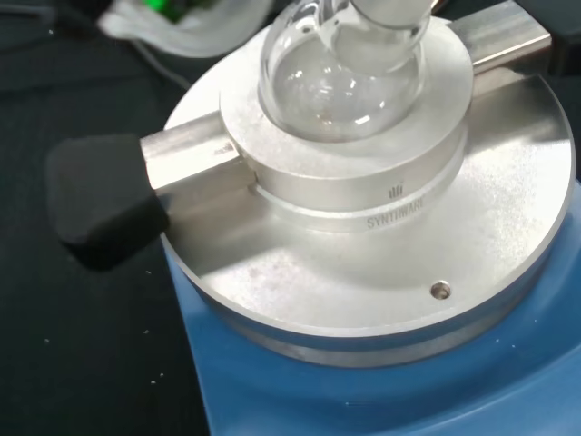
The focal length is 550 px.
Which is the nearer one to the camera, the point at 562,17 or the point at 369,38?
the point at 369,38

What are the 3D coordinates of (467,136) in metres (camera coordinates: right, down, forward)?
(0.058, -0.027, 0.186)

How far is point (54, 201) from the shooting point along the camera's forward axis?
164mm

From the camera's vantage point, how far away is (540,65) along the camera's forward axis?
18.1 centimetres

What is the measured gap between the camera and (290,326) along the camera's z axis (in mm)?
159

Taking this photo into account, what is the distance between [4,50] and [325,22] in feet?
1.14

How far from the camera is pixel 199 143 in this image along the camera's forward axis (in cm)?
17.3

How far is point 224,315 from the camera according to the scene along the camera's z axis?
0.594 ft

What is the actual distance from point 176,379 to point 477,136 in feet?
0.55

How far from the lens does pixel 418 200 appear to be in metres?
0.17

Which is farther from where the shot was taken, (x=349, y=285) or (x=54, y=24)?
(x=54, y=24)

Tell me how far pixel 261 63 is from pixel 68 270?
0.579 feet

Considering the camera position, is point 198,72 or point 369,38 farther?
point 198,72

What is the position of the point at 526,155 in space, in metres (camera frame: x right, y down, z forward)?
(0.074, -0.020, 0.179)

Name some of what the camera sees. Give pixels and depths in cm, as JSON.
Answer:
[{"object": "round-bottom flask", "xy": [340, 77], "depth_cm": 16.0}, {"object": "black end cap", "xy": [103, 200], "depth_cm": 16.2}, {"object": "metal block", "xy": [349, 150], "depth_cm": 15.7}]

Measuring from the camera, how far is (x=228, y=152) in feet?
0.56

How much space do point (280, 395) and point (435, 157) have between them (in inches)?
3.52

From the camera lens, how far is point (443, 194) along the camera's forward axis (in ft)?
0.57
